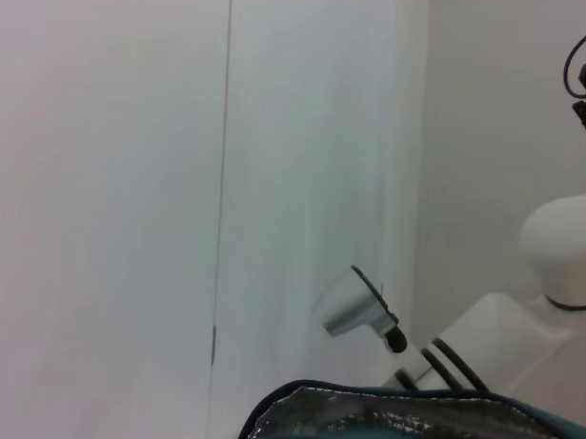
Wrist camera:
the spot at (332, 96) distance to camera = 0.95 m
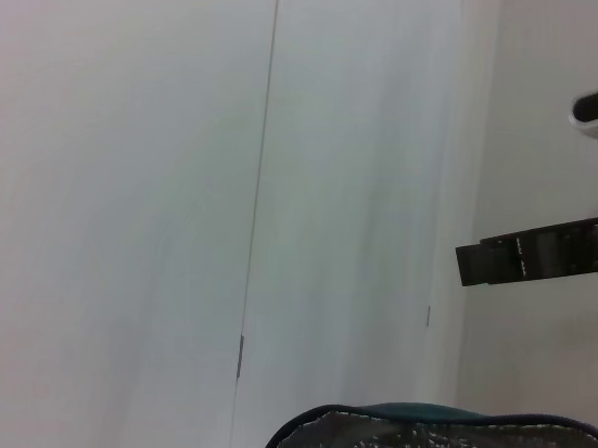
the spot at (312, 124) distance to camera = 0.76 m
